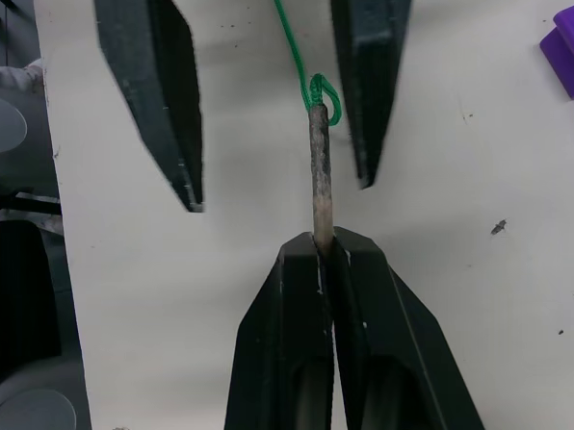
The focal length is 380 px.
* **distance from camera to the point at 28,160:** 31.7 centimetres
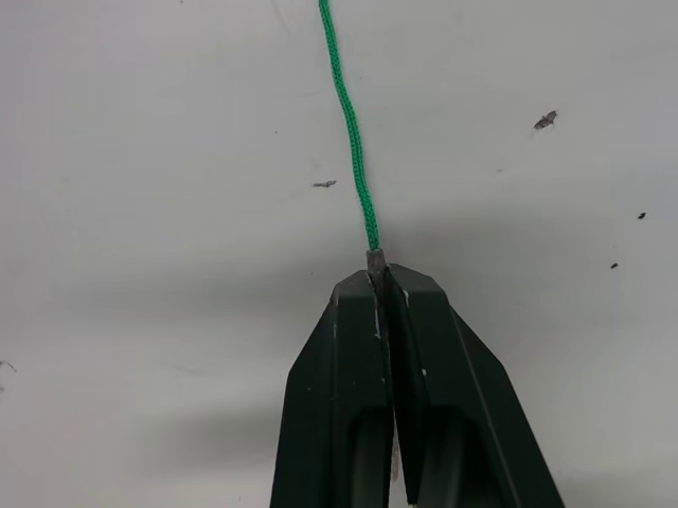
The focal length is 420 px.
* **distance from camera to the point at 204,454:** 9.8 centimetres
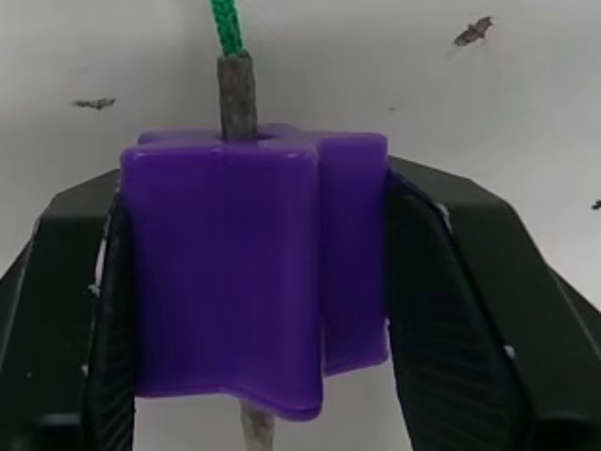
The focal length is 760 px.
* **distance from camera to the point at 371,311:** 9.2 centimetres
